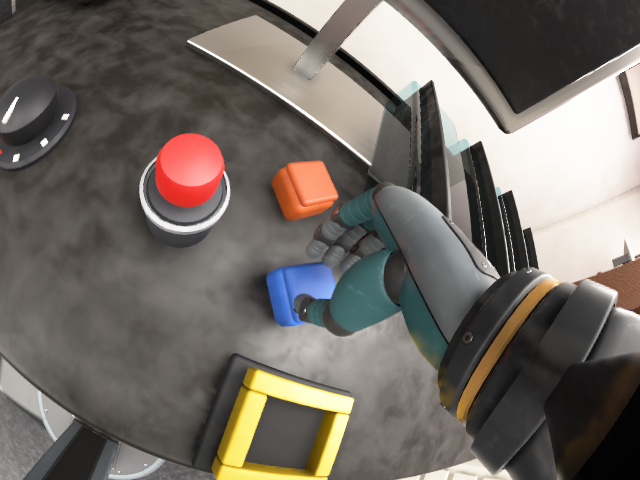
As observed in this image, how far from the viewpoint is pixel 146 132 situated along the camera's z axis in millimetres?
208

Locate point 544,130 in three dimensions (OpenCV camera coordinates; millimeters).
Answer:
(1734, -846, 1259)

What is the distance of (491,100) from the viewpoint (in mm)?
283

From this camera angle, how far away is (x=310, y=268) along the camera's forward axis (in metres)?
0.22

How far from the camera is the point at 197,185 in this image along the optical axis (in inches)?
5.47

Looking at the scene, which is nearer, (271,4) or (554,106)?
(554,106)

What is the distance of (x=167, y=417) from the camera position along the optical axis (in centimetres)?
14.5

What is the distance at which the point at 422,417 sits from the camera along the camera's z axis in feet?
0.97

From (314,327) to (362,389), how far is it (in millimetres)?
102

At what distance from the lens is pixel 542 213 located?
1.85m

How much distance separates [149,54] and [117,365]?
1.251ft

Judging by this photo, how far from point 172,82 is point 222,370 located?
1.105 feet

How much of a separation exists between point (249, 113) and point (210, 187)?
0.20 m

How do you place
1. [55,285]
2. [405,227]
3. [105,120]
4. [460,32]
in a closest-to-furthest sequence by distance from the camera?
[405,227]
[55,285]
[105,120]
[460,32]

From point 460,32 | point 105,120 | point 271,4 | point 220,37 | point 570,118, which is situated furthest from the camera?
point 570,118

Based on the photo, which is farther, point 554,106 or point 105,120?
point 554,106

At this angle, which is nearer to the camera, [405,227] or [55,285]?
[405,227]

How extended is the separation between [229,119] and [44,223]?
24.0cm

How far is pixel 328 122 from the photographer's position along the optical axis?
0.35 m

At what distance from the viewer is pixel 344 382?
0.25 meters

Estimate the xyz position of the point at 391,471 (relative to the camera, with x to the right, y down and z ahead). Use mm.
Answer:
(100, 323, 235)

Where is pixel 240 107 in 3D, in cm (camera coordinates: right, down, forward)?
(-10.4, -17.4, 28.8)

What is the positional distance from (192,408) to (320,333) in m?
0.15
